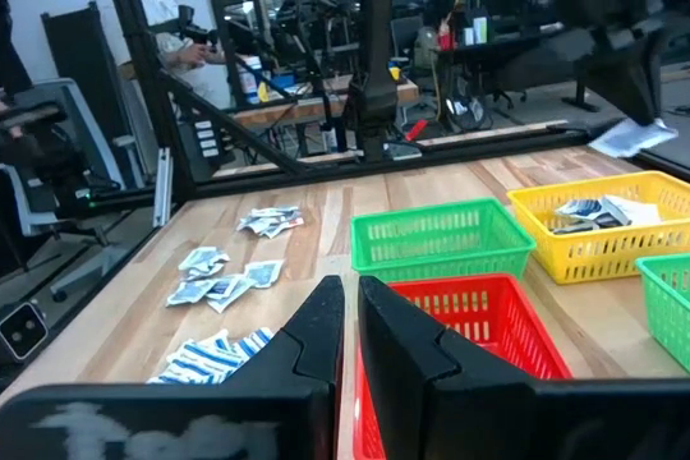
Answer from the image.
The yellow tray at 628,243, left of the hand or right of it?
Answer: right
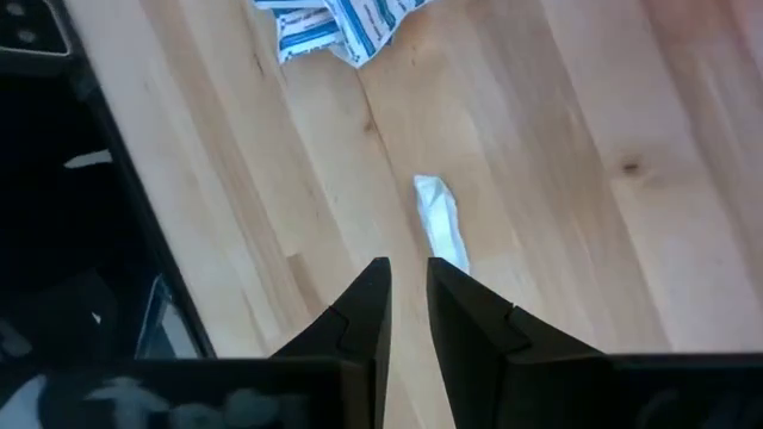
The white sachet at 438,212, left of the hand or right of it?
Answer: right
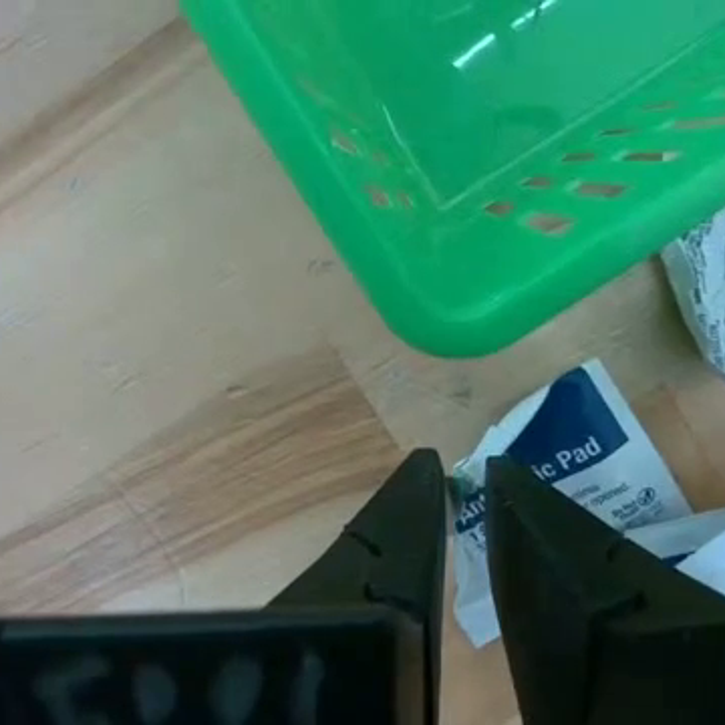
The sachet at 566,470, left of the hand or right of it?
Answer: right
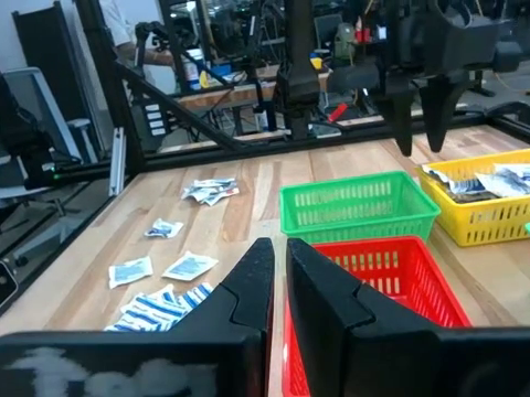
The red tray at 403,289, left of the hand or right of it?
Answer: right
